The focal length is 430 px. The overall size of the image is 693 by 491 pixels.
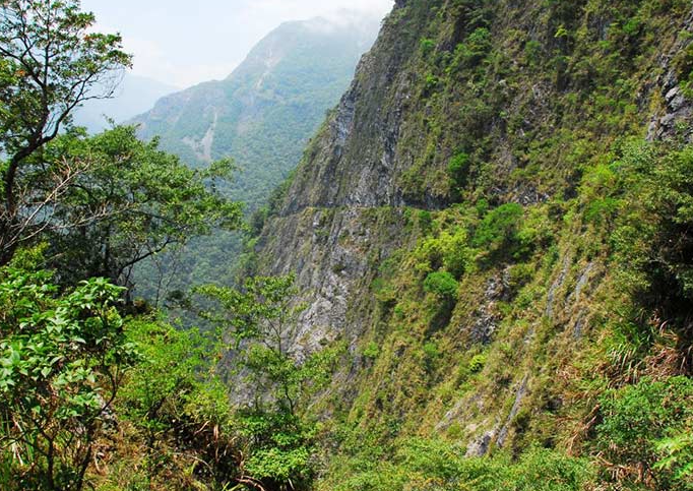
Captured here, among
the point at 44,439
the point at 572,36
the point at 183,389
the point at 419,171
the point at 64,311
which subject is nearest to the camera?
the point at 64,311

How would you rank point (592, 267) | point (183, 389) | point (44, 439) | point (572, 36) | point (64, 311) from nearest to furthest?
1. point (64, 311)
2. point (44, 439)
3. point (183, 389)
4. point (592, 267)
5. point (572, 36)

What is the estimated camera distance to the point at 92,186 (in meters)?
12.3

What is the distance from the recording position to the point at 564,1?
19.5 m

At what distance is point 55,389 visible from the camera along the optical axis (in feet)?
11.0

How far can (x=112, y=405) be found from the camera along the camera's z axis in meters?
5.13

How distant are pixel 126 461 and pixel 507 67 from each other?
24.0m

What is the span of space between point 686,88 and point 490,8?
2001cm

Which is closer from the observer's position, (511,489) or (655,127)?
(511,489)

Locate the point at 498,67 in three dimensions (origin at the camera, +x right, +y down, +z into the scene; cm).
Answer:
(813, -952, 2302)

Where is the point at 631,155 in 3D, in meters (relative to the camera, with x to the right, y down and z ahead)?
(5.50, -1.75, 8.32)

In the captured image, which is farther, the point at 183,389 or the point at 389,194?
the point at 389,194

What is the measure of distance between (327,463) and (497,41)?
919 inches

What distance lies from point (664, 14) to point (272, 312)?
52.6ft

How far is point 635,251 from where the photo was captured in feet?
22.6

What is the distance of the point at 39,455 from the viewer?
135 inches

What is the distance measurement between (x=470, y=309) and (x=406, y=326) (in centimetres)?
488

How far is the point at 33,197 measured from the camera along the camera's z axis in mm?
10534

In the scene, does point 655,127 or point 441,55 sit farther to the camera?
point 441,55

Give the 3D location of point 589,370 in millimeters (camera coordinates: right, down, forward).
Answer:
(4090, 2100, 7260)

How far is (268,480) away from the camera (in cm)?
589

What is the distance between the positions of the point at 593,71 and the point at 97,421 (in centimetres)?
1979

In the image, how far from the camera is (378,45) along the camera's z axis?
144 feet
